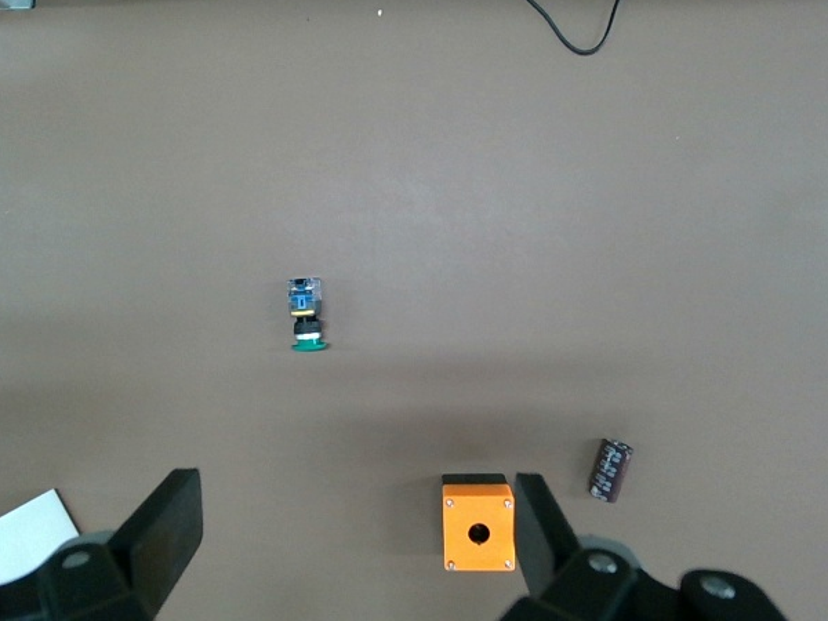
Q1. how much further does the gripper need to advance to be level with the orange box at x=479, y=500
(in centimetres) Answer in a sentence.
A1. For the fingertips to be even with the orange box at x=479, y=500, the arm must advance 36 cm.

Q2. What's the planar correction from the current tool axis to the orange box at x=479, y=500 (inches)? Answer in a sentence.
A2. It's 4 in to the right and 8 in down in the gripper's frame.

